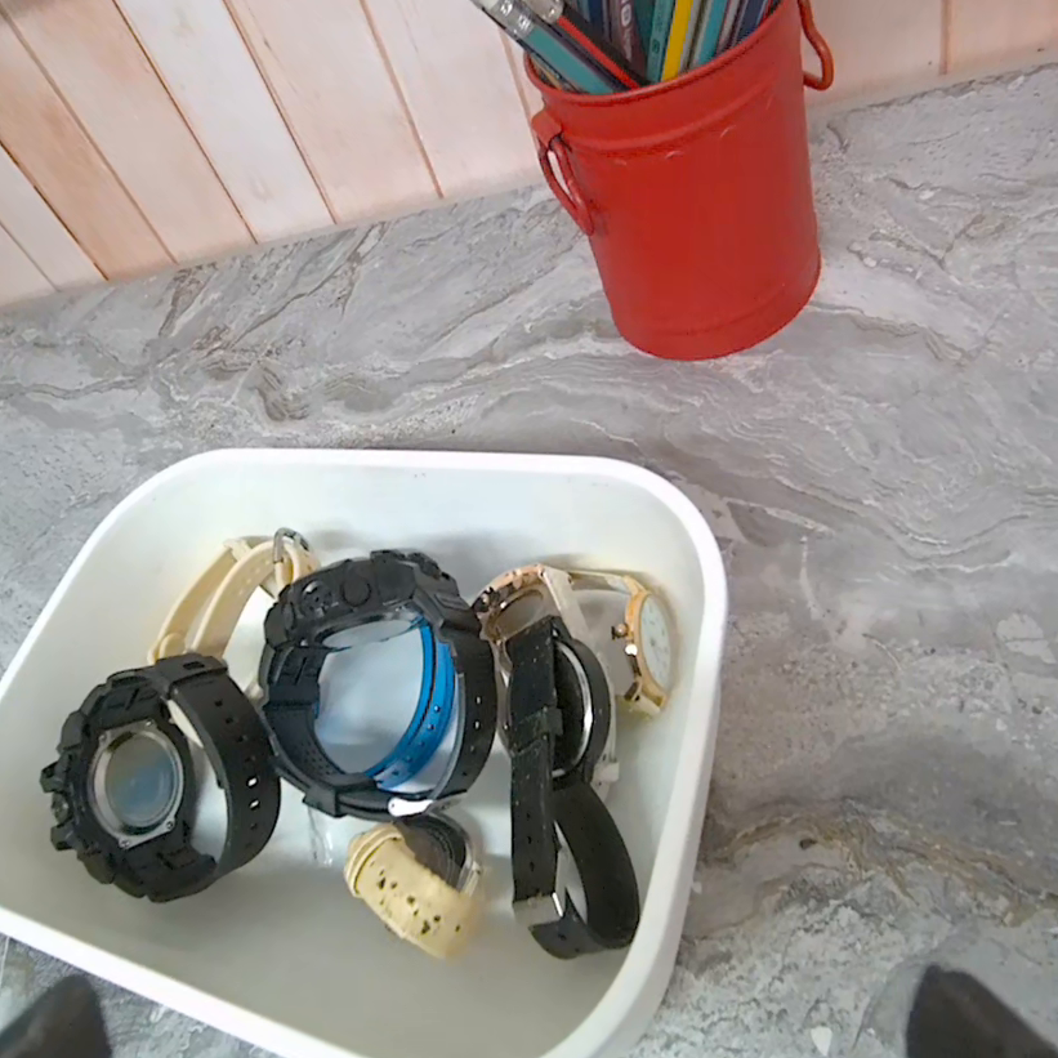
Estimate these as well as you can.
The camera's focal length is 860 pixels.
Prompt: Ignore everything else; how wide is the watch at pixel (126, 766)? Measure in m. Roughly is fine. Leave out the unit.
Response: 0.08

